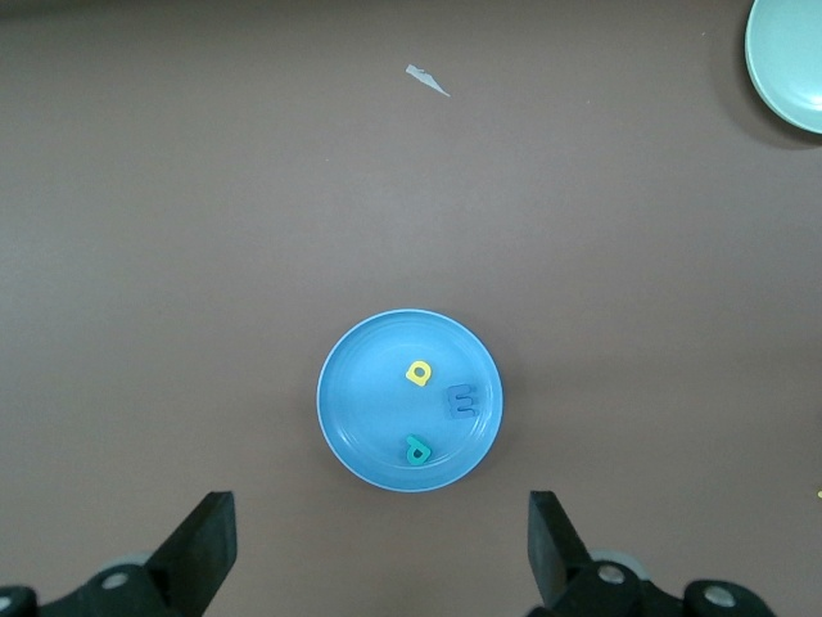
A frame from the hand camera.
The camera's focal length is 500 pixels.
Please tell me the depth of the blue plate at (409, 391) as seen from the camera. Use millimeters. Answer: 547
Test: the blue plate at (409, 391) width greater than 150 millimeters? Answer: yes
